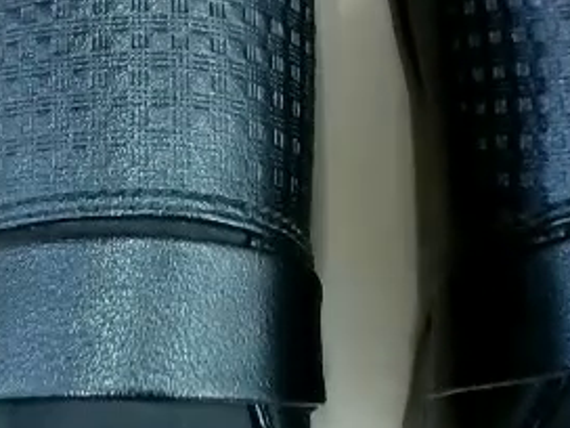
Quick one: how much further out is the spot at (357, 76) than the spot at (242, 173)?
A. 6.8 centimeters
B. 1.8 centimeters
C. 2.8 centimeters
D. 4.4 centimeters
A.

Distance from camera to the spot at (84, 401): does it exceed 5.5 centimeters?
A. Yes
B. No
A.

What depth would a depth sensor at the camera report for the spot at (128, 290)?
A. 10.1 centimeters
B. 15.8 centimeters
A.

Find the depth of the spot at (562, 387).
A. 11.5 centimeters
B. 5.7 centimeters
A.

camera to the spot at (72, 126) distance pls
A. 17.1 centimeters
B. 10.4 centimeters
B.

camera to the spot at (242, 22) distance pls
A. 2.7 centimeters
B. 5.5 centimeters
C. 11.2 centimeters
C.

